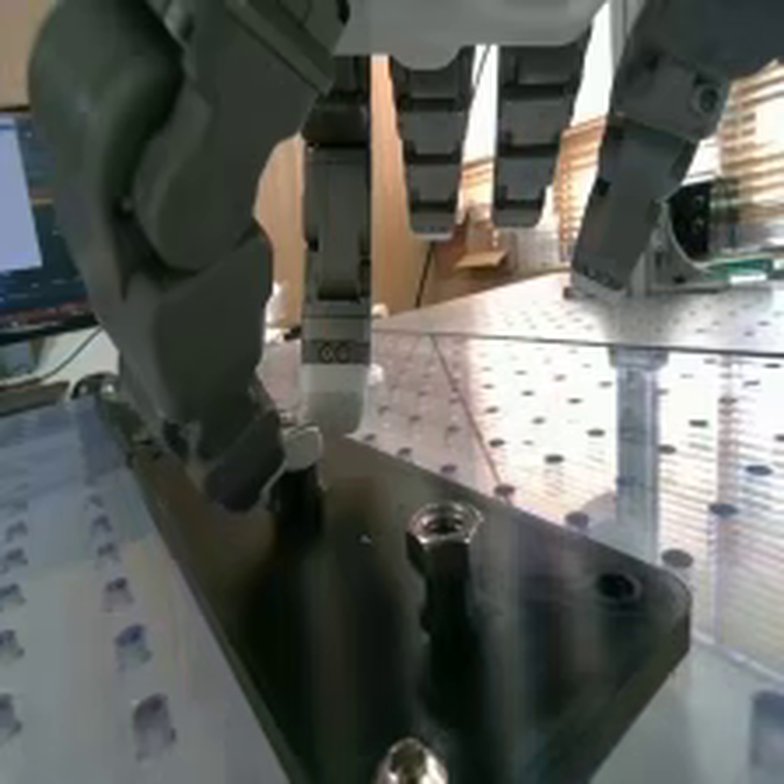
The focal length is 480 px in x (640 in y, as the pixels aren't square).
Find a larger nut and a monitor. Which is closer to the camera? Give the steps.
Larger nut: at (439, 537), depth ≈ 8.3 cm
Monitor: at (43, 288), depth ≈ 89.1 cm
Comparison: 8.3 < 89.1
Closer to the camera: larger nut
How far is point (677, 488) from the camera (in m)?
0.131
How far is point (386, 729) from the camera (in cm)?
7.1
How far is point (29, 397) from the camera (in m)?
0.784
